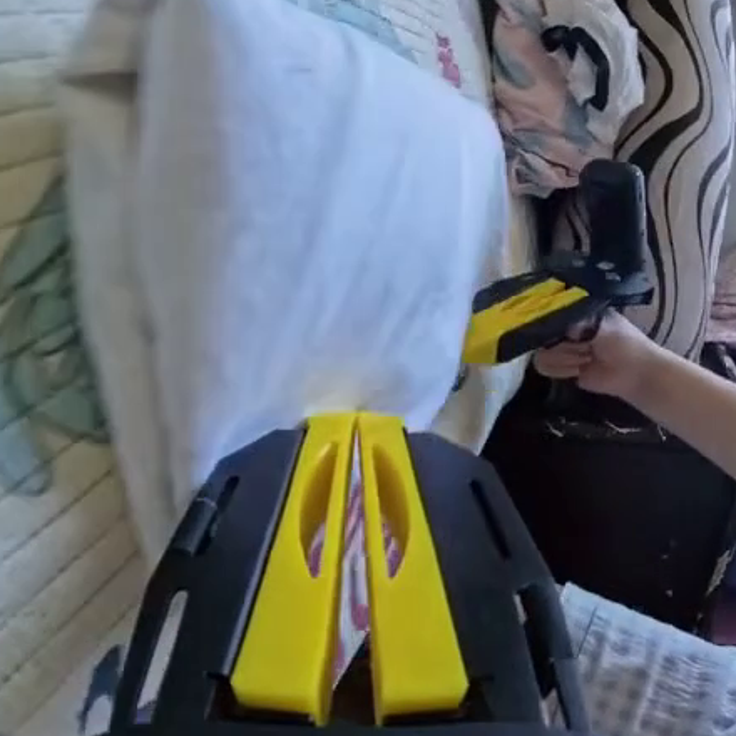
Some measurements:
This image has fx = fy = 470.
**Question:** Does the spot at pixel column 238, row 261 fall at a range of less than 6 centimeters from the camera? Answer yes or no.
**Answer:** no

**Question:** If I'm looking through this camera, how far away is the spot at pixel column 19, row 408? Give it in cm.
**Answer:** 9.5 centimeters

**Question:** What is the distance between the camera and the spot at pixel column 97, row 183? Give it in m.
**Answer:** 0.107 meters

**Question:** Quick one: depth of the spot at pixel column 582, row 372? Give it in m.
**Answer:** 0.370 meters

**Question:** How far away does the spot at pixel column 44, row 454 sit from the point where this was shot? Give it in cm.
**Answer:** 10.1 centimeters

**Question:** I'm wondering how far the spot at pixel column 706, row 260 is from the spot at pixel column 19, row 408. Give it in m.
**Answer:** 0.847 meters

